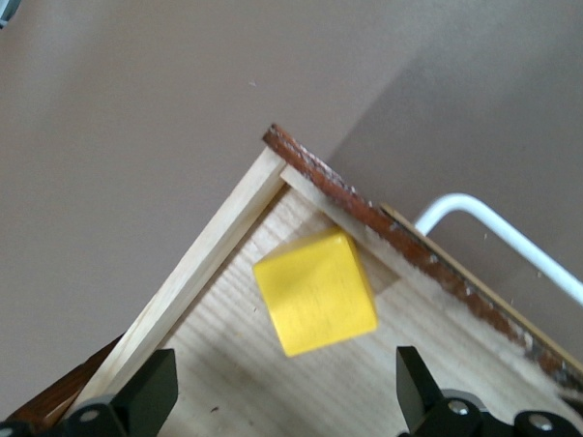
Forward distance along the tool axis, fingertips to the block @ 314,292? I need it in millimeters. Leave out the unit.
16
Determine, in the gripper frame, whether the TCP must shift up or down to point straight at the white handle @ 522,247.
up
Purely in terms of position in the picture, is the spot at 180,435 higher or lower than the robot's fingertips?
lower
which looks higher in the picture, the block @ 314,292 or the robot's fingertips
the block @ 314,292
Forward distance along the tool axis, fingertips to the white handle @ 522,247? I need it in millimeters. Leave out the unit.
21
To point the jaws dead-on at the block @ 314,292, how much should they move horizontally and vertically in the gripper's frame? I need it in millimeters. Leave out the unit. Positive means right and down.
(12, -23)
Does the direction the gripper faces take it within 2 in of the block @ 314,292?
yes
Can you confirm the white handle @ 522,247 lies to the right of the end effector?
yes
